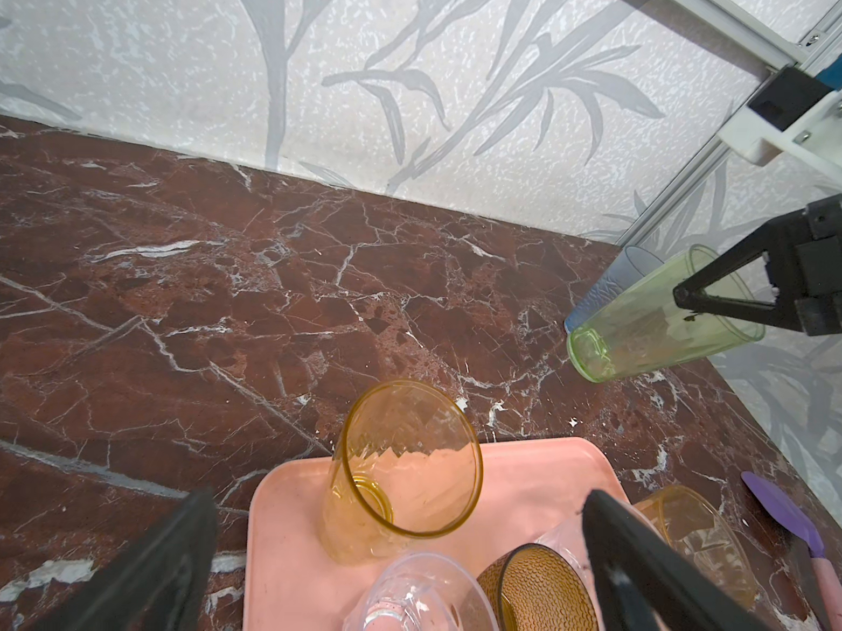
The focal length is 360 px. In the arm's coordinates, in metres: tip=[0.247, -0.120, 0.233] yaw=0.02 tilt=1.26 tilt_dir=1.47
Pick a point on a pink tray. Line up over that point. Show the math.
Pink tray: at (303, 591)
Spot straight below the gripper: (281, 622)
Error right in the picture: about 0.011 m
Error up in the picture: about 0.016 m
Picture right, in the arm's axes = (cos(yaw), sin(yaw)) = (cos(0.02), sin(0.02)) = (1.000, 0.020)
Picture up, in the arm's axes = (-sin(yaw), cos(yaw)) = (-0.020, 1.000)
Move = error right * picture right + error up * picture up = 0.011 * (1.000, 0.020) + 0.016 * (-0.020, 1.000) = (0.011, 0.016) m
Goal = tip + move = (0.247, -0.120) + (0.011, 0.016) = (0.258, -0.104) m
Distance to move = sqrt(0.011^2 + 0.016^2) = 0.019 m
Lined up to begin with (within 0.02 m)? 0.019 < 0.02, so yes
